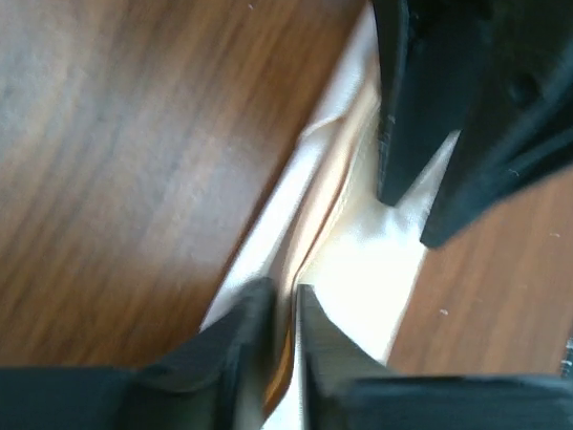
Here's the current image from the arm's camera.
camera-to-surface at (330, 15) distance: 16.1 centimetres
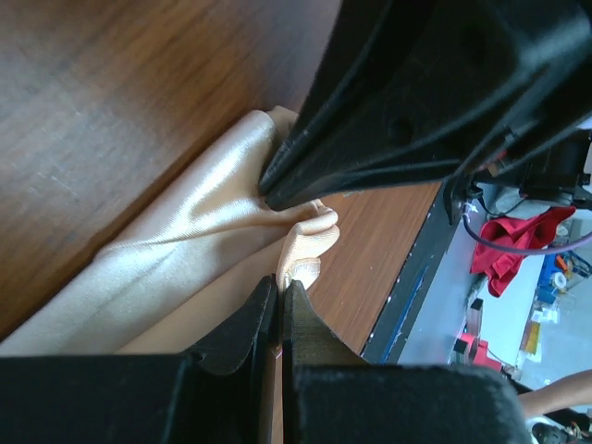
camera-to-surface at (483, 67) distance: 6.6 centimetres
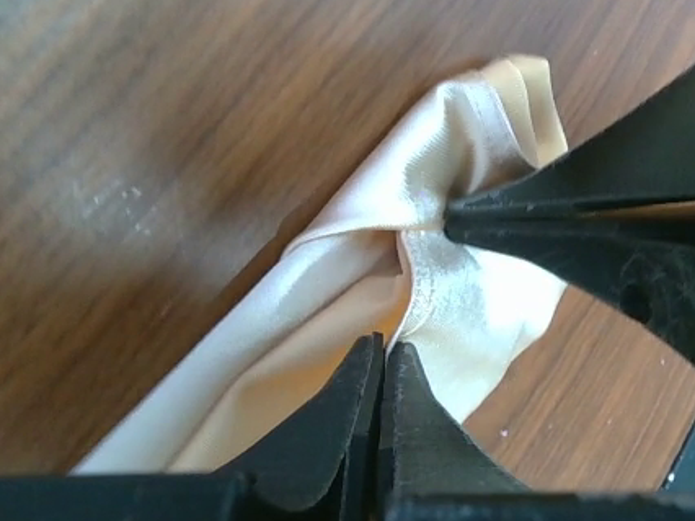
camera-to-surface at (131, 471) distance: 15.6 centimetres
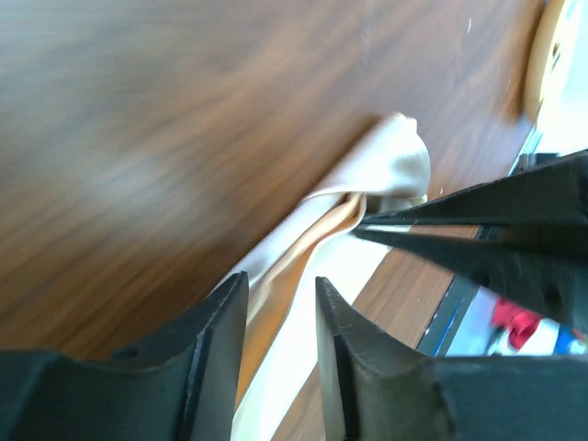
camera-to-surface at (141, 245) distance: 11.9 centimetres
